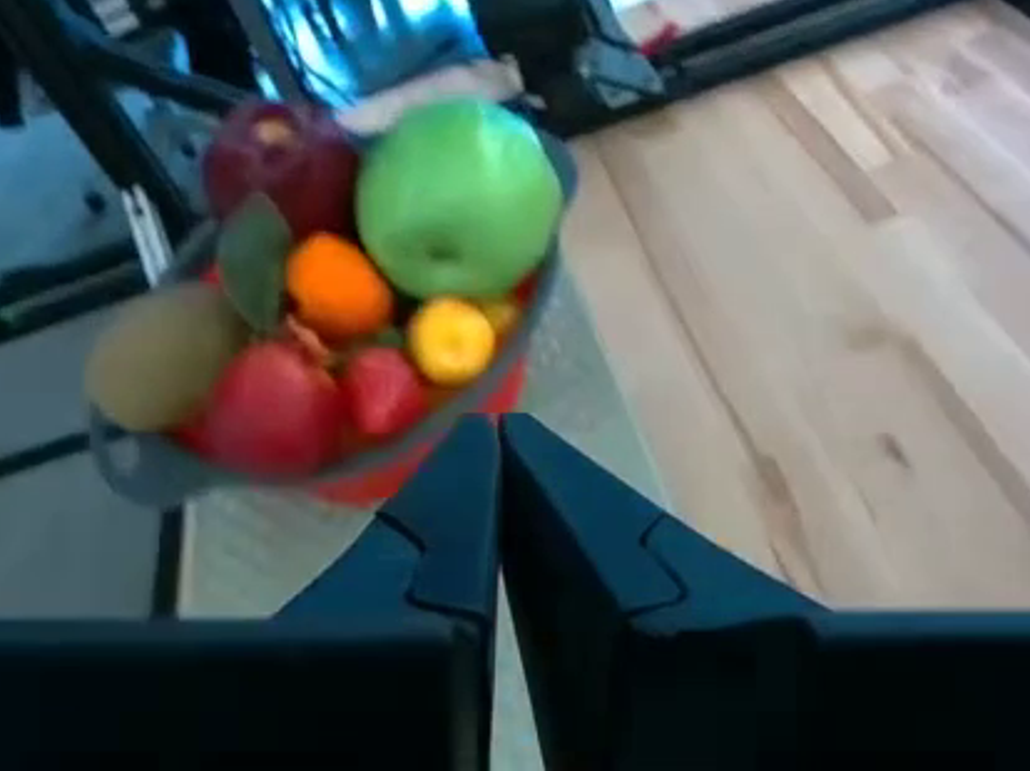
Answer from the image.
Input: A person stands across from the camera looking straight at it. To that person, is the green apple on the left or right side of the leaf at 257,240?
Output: left
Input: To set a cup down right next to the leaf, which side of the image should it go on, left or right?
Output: left
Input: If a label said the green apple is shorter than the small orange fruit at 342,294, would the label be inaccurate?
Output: yes
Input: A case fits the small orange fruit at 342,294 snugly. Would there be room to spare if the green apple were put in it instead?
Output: no
